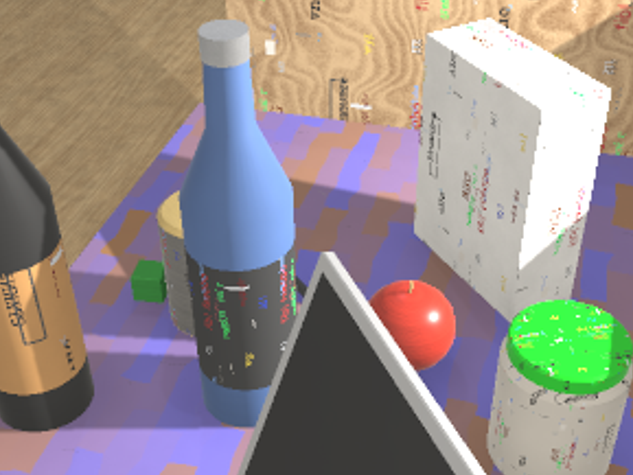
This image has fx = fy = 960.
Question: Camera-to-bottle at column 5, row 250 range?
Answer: Depth: 62.2 cm.

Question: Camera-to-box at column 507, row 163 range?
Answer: Depth: 75.1 cm.

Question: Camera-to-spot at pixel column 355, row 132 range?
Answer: Depth: 107.8 cm.

